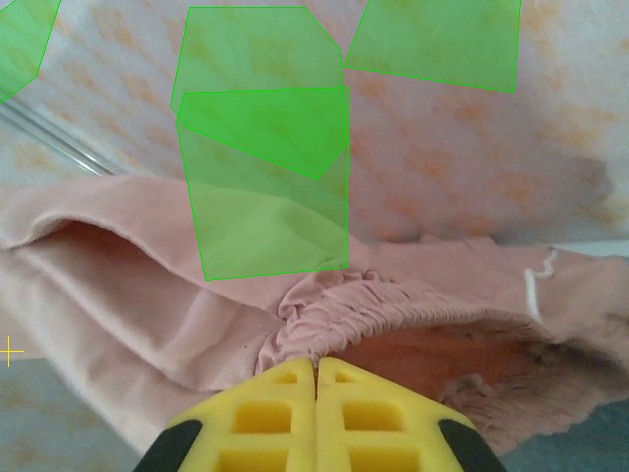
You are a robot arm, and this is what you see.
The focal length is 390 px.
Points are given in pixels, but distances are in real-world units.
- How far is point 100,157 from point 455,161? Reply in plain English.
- From point 100,157 to point 455,161 it is 63.1 centimeters.
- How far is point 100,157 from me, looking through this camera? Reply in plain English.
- The distance from the camera to point 100,157 is 71.0 centimeters.
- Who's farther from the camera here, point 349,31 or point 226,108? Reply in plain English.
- Seen from the camera, of point 349,31 and point 226,108 the further one is point 226,108.
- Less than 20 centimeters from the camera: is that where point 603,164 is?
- No.
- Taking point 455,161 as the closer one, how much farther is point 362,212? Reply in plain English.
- Relative to point 455,161, point 362,212 is further back by 15.7 centimeters.
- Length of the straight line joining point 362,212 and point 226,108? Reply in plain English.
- A string stretched from point 362,212 to point 226,108 would measure 23.7 centimeters.
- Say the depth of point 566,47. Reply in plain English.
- Along the camera's viewing axis, point 566,47 is 27.4 centimeters out.
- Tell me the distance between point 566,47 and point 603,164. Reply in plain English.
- The 3D distance between point 566,47 and point 603,164 comes to 13.2 centimeters.
